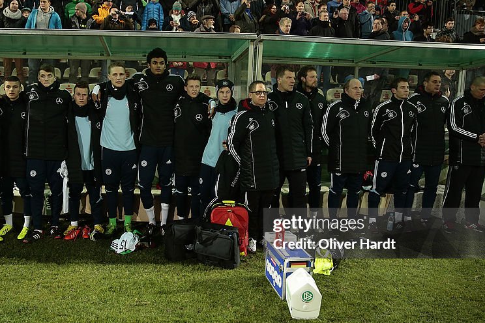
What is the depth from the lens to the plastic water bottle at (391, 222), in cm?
562.9
